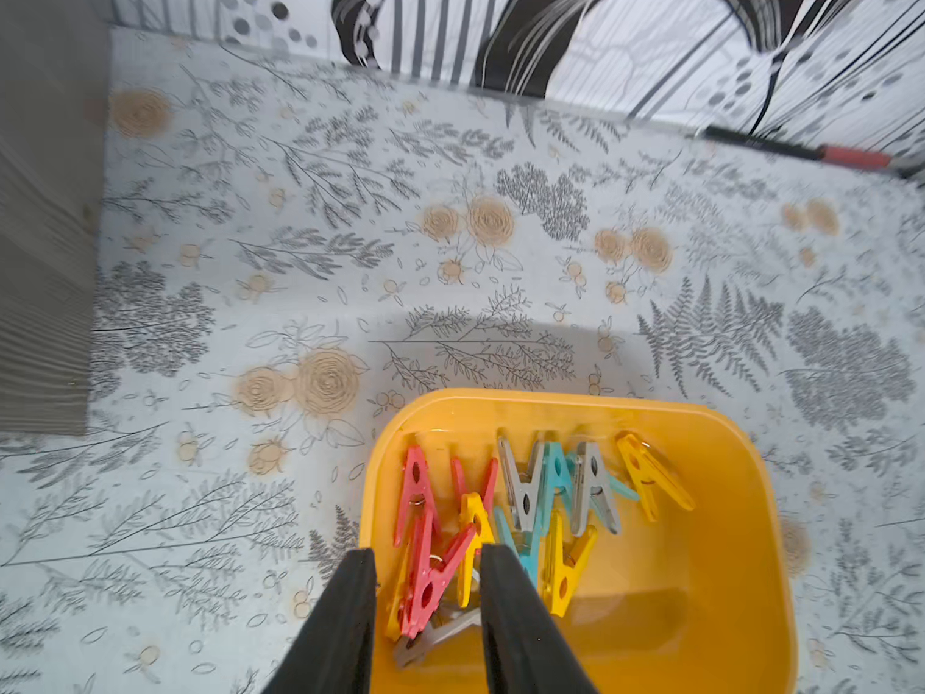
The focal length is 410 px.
Within the frame, could more equal-width items be lined up side by side to the left of the storage box at (718, 564) than to its right?
=> yes
If you swept your gaze across the photo from one side edge to the other, which edge, right or left, should you start from to reach the storage box at (718, 564) as late as possible?
=> left
